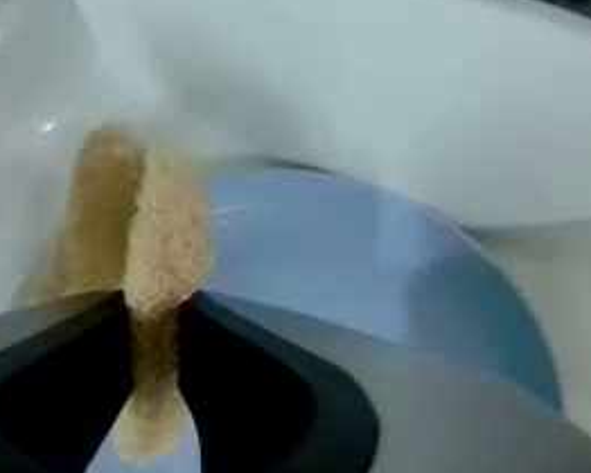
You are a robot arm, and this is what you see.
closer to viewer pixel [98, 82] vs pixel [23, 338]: Pixel [23, 338].
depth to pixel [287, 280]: 7.8in.
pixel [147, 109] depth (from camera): 7.7in.
